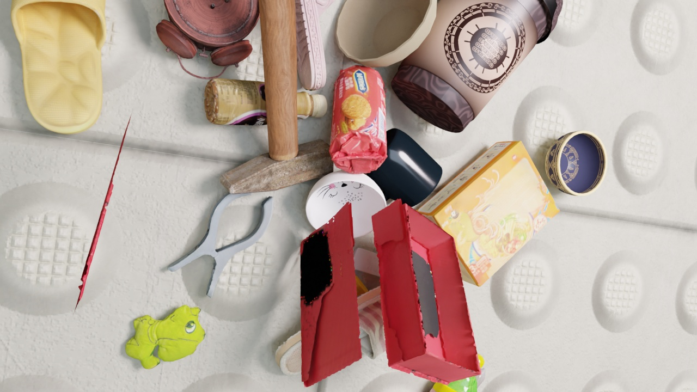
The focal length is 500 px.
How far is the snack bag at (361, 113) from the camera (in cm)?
69.4
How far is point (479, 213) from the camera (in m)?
0.771
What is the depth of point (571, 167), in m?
0.853
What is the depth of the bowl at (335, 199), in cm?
71.9
